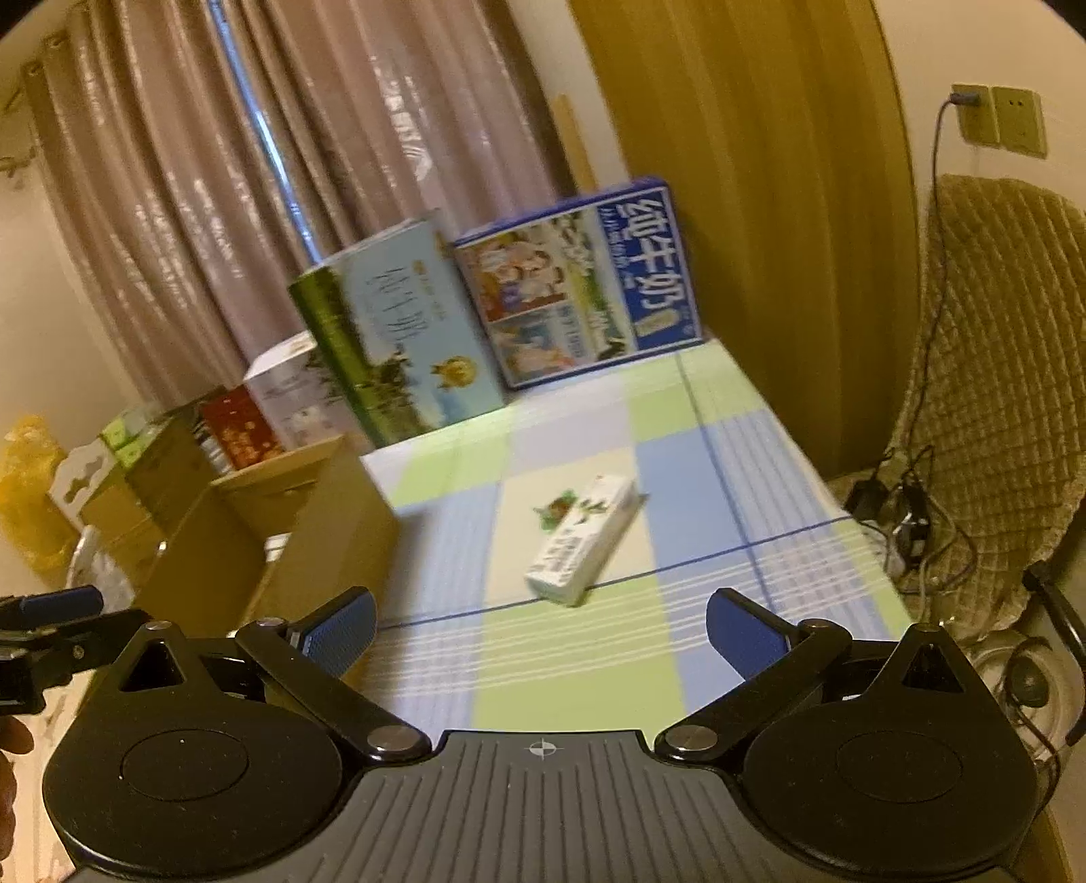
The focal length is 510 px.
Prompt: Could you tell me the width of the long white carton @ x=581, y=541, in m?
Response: 0.052 m

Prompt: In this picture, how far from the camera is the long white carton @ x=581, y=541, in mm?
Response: 404 mm

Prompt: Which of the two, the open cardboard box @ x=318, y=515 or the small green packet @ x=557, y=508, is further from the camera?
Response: the small green packet

